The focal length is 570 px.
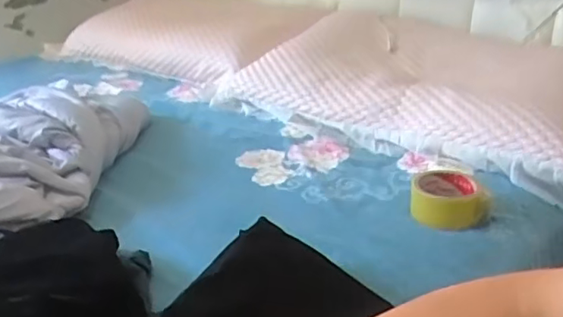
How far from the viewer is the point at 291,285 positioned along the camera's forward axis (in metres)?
0.536

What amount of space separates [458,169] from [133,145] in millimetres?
559

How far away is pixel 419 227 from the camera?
733 millimetres

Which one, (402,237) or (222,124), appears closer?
(402,237)

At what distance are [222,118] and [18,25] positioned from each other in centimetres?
137.2

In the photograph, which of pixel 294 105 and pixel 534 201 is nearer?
pixel 534 201

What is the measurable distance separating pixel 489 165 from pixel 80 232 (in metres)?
0.576

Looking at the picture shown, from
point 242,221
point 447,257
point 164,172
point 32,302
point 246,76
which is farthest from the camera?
point 246,76

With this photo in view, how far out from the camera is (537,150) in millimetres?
789

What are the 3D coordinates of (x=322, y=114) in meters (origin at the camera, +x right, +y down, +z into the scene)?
(0.078, -0.082, 1.067)

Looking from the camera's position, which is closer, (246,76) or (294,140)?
(294,140)

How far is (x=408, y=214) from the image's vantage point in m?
0.759

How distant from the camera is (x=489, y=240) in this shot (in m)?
0.693

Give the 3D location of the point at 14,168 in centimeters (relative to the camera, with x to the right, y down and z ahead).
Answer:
(-36.4, 1.4, 77.5)

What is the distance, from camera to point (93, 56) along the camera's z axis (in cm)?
170.5

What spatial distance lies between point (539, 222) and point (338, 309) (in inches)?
14.25

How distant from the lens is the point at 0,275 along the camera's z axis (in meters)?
0.526

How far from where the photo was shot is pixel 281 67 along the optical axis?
117.1cm

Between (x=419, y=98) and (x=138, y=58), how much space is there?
37.81 inches

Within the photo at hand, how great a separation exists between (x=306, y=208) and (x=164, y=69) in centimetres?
86.8

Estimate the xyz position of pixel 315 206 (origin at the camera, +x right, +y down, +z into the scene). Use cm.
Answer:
(4.7, 6.7, 79.1)

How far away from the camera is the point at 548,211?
0.781m

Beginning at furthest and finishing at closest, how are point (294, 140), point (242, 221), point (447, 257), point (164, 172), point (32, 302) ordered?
point (294, 140), point (164, 172), point (242, 221), point (447, 257), point (32, 302)
